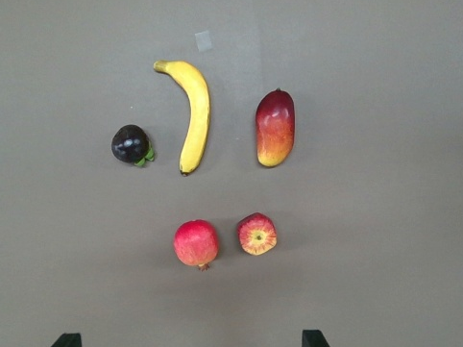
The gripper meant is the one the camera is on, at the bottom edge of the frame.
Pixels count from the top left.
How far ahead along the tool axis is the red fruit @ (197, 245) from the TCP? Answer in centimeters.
43.9 centimetres.
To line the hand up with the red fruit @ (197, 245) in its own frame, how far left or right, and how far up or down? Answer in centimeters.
2.4 centimetres to the left and 5.1 centimetres down.
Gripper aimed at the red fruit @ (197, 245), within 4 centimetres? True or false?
False.
